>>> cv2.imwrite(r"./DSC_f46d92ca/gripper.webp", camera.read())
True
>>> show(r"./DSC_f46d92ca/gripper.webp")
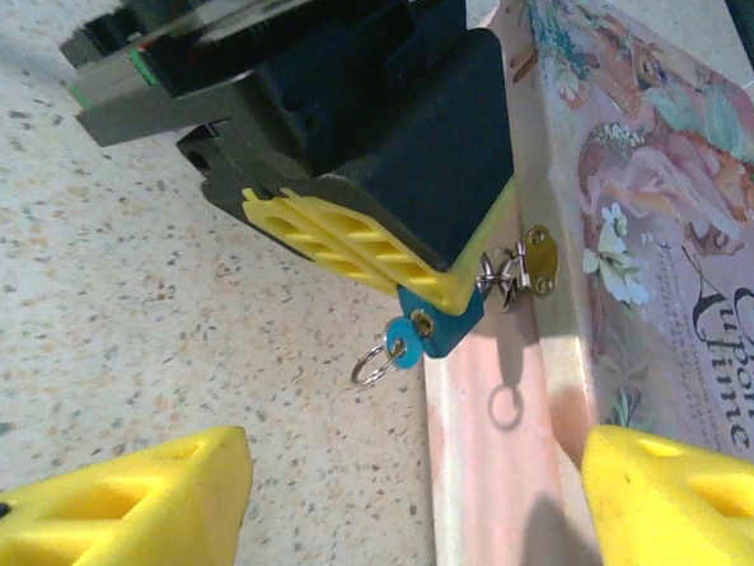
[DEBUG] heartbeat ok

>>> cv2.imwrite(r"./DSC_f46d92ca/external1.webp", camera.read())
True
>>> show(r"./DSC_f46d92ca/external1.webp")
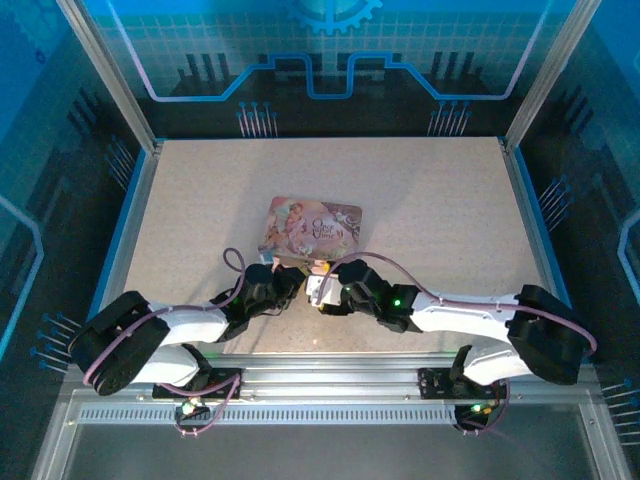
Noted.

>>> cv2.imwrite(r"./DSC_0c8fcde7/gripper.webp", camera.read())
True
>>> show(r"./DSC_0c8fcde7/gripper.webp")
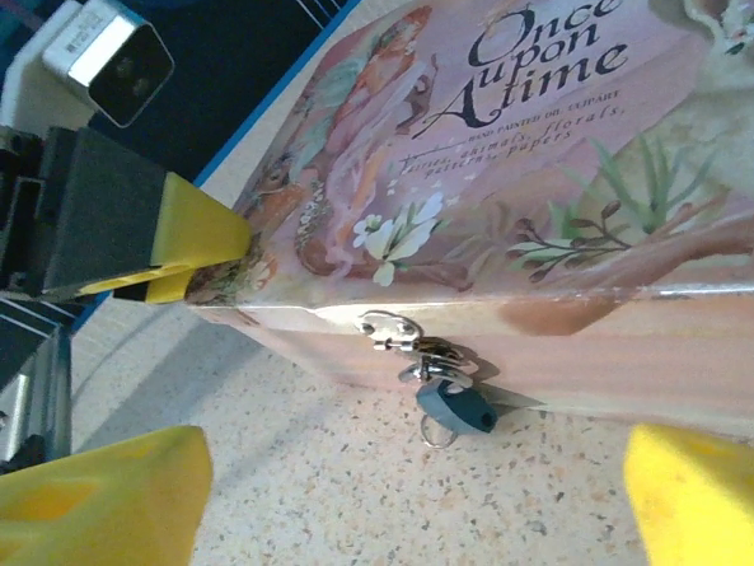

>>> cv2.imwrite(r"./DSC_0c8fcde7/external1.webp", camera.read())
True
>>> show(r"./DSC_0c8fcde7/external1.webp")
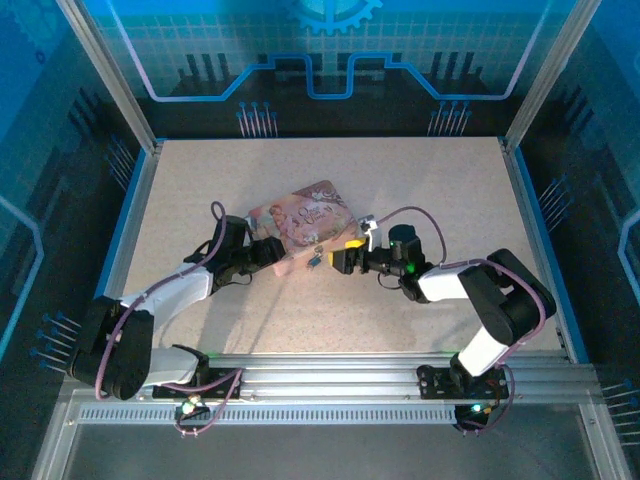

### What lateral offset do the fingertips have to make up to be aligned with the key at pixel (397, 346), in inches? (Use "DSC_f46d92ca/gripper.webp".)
0.2 inches left.

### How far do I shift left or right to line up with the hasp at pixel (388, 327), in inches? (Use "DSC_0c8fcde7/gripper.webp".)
0.3 inches left.

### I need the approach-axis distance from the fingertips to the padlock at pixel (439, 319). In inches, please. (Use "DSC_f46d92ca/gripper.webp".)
2.0 inches.

